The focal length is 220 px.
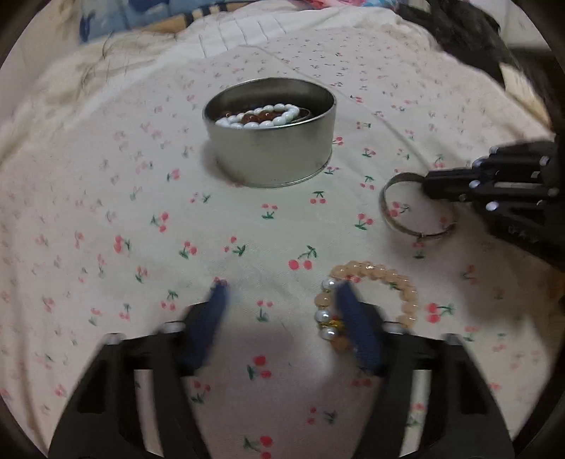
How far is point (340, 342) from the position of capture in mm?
98

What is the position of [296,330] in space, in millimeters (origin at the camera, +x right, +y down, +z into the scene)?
(8, 52, 104)

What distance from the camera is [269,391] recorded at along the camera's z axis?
8.6 centimetres

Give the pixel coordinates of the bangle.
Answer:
(388, 201)

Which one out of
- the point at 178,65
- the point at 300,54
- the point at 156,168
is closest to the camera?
the point at 156,168

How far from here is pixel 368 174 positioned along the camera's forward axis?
5.88 inches

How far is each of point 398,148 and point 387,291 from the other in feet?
0.405

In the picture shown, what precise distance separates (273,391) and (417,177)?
176 millimetres

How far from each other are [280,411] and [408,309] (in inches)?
3.47

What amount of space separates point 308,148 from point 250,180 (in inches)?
1.80

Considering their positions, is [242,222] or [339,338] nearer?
[339,338]

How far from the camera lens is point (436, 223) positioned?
12.7 centimetres

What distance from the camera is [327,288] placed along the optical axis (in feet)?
0.375

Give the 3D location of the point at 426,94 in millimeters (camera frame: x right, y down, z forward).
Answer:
(199, -186, 204)

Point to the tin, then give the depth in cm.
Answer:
(272, 155), 12.8 cm

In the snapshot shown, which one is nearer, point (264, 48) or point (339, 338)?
point (339, 338)

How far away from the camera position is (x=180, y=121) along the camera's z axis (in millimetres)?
203

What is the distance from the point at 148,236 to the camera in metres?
0.132

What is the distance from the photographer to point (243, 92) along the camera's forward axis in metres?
0.165
